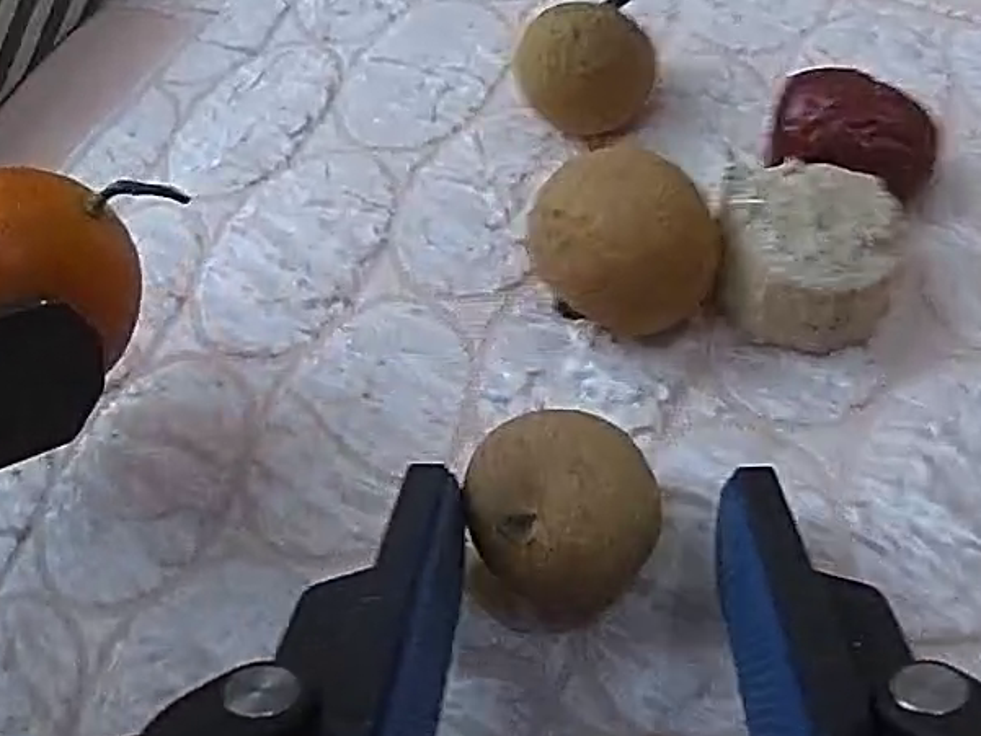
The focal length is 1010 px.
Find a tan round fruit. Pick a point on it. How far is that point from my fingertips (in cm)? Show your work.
Where the fingertips would meet: pixel (576, 523), depth ≈ 12.9 cm
Tan round fruit: pixel (563, 516), depth ≈ 11.0 cm
Forward = object depth - fingertip depth = 11.0 - 12.9 = -1.9 cm
Right of the fingertips ≈ -0.2 cm
Down from the fingertips ≈ -0.6 cm
Distance = √(forward² + right² + down²) = √((-1.9)² + (-0.2)² + (-0.6)²) = 2.0 cm
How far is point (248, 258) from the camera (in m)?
0.167
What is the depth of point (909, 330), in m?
0.144
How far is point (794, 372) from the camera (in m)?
0.142
